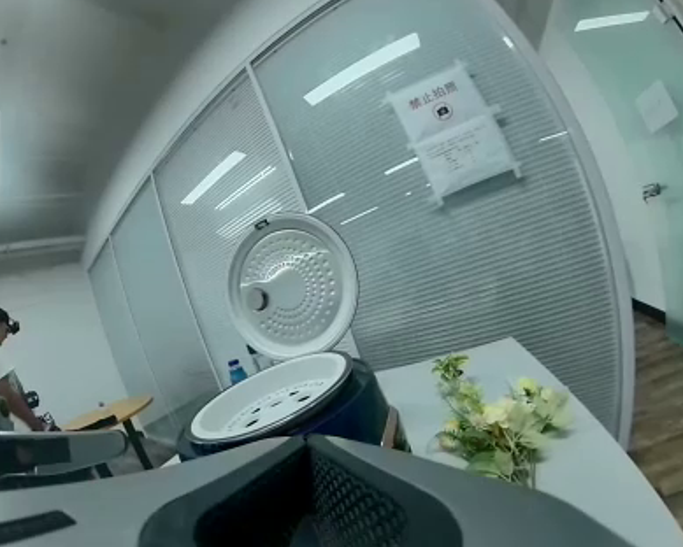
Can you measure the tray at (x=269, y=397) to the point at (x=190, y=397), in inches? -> 78.7 in
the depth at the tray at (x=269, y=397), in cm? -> 39.2 cm
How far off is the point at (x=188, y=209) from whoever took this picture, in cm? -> 156.0 cm
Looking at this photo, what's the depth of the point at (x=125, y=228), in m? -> 1.970 m
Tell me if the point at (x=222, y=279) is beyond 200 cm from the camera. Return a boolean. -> false
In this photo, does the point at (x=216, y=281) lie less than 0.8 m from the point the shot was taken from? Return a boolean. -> false
